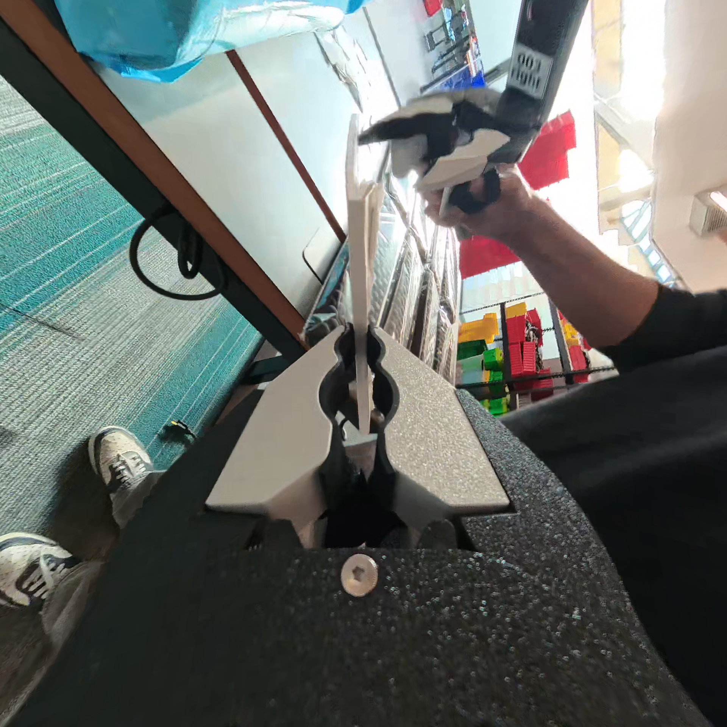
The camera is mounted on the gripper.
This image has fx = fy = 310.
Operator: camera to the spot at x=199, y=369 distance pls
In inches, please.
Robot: That's 40.9 in.
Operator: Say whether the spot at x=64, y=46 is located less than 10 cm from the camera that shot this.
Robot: no
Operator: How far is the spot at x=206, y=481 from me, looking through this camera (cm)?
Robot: It's roughly 6.8 cm from the lens.
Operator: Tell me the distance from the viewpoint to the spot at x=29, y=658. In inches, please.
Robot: Estimated at 24.9 in.
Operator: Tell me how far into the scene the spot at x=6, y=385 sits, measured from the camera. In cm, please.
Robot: Roughly 67.0 cm.
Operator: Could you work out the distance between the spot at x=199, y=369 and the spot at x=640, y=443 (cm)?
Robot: Close to 111.4 cm.
